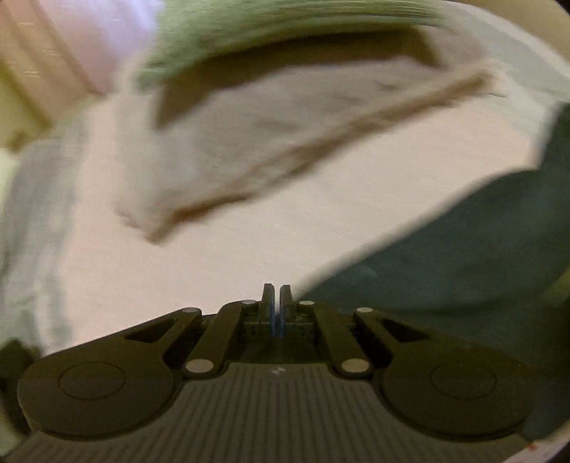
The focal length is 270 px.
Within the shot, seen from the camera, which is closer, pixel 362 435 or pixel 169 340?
pixel 362 435

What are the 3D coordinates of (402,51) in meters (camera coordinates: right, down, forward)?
(0.171, -0.270, 0.288)

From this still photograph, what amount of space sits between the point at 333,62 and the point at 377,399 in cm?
35.2

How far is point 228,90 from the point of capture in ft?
0.930

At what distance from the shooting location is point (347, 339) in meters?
0.077

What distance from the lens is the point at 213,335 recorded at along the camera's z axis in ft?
0.259

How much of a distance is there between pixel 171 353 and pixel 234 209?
11.29 inches

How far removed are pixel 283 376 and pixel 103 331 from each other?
36.2 centimetres

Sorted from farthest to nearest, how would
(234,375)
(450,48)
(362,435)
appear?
(450,48), (234,375), (362,435)

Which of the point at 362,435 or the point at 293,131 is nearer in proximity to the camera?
the point at 362,435

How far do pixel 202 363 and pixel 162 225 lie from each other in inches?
12.47

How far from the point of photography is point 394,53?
28.8 centimetres

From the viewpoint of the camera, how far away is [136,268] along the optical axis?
336 millimetres

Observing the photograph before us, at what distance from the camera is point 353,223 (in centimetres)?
29.8

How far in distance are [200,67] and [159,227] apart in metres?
0.223

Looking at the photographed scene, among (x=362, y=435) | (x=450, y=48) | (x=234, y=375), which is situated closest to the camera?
(x=362, y=435)

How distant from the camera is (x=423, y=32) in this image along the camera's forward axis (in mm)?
286

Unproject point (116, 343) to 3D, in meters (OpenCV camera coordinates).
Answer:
(-0.051, 0.032, 0.064)

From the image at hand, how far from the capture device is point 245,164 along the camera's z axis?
30.9 centimetres

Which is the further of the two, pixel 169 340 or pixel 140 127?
pixel 140 127

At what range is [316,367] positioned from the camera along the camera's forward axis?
6.5cm

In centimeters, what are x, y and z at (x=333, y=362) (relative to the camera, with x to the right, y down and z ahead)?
(1.3, 3.4, 6.6)

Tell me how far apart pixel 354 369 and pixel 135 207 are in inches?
13.77
